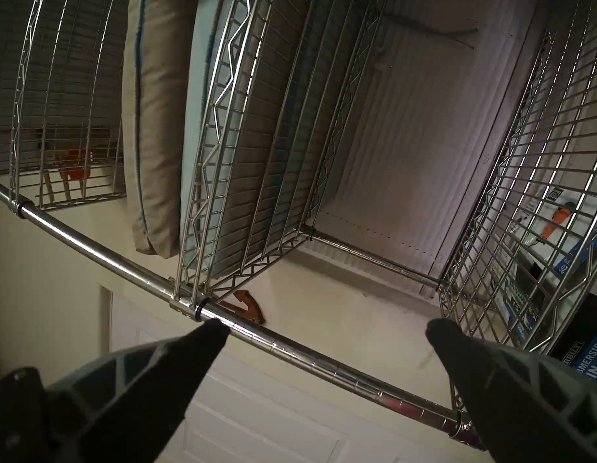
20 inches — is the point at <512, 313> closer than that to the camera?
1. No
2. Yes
2
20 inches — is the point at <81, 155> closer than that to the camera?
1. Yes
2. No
2
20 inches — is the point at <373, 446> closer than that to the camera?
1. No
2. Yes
1
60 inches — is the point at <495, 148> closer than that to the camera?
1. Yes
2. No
1
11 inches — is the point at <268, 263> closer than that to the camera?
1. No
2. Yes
1
